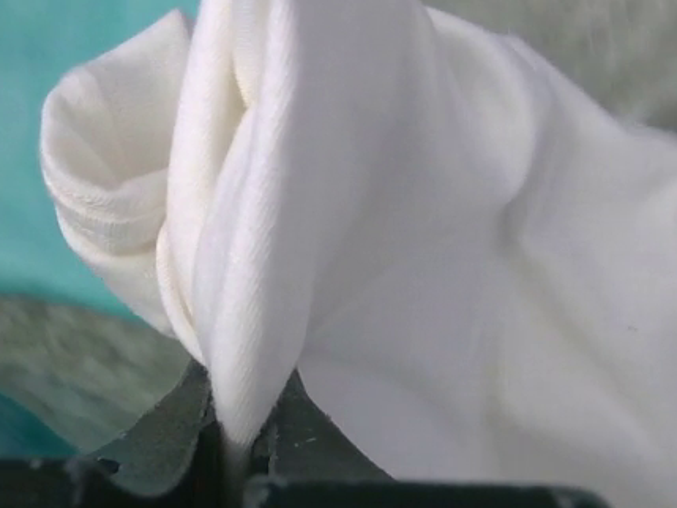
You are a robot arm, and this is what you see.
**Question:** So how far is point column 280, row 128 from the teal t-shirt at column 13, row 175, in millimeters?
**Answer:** 302 millimeters

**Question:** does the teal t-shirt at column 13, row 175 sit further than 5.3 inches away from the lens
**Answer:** yes

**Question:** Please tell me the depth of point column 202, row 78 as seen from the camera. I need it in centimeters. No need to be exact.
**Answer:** 10 centimeters

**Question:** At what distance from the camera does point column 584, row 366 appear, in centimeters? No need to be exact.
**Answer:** 22 centimeters

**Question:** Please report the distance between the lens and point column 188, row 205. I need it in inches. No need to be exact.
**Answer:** 4 inches

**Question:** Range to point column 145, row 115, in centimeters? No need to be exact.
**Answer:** 13 centimeters

